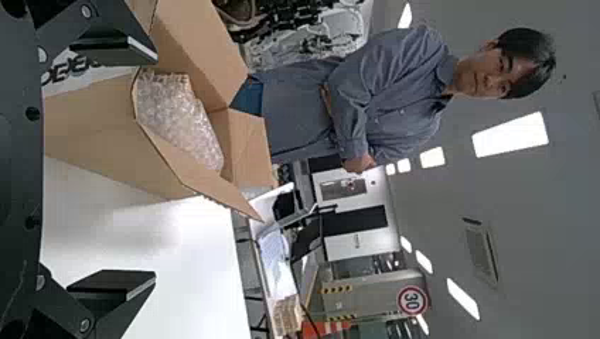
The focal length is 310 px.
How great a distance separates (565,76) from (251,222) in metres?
2.394

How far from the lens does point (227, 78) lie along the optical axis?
0.452 m

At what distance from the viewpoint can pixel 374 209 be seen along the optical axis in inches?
391.00

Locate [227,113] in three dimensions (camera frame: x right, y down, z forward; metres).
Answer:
(-0.116, -0.087, 0.483)

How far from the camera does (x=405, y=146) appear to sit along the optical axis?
1.073 meters

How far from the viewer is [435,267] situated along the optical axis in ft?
20.997

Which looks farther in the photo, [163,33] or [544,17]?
[544,17]

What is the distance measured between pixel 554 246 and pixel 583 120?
1.155 meters

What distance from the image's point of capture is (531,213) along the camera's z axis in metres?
2.789

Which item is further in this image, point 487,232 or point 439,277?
point 439,277

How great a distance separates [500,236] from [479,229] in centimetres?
40.8

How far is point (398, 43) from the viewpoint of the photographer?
0.796 meters

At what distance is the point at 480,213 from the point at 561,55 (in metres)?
2.263

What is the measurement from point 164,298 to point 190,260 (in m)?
0.087

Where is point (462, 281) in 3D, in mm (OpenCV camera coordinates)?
(2641, 1860, 4967)

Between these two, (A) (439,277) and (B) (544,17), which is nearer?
(B) (544,17)

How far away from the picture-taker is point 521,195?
2.899m

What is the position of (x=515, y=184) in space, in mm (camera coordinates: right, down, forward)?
(2092, 155, 2949)

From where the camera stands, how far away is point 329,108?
888 mm

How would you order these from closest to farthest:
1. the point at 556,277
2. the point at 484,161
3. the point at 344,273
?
1. the point at 556,277
2. the point at 484,161
3. the point at 344,273

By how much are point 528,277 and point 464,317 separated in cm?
259.6

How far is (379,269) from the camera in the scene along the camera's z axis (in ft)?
31.632

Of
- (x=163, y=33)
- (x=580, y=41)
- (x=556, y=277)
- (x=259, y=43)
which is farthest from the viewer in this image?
(x=259, y=43)
